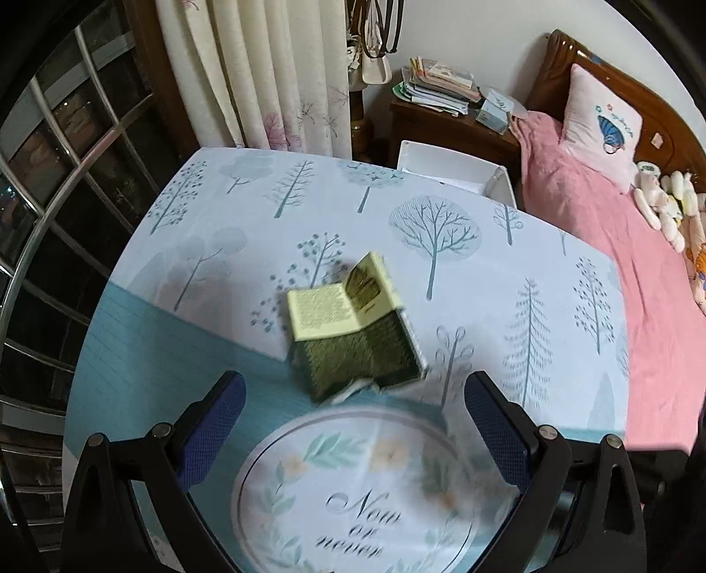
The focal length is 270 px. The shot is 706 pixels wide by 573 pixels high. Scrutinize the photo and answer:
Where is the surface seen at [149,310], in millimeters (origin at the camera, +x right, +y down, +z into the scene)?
(-209, 14, 221)

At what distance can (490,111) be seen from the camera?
639 mm

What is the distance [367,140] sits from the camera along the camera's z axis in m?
1.039

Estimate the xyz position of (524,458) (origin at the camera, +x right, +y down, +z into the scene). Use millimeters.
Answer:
(53, 50, 60)

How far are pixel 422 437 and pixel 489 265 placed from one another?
0.176 metres

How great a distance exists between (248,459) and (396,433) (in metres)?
0.119

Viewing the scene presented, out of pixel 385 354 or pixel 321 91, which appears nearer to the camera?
pixel 385 354

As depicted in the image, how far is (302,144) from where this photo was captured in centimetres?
59.4

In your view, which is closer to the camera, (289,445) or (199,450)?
(199,450)

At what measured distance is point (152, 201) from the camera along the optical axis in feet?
1.632

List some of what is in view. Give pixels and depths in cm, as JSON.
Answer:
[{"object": "green box", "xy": [353, 339], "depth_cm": 19.9}]

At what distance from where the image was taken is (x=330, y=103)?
57.2 cm

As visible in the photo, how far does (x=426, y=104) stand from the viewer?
68.7 centimetres

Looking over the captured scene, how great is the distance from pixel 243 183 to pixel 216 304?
157 millimetres

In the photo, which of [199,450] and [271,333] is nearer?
[199,450]

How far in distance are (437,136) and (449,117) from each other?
0.085m

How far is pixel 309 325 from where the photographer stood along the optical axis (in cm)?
19.4

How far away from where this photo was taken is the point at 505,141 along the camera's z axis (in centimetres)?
66.0
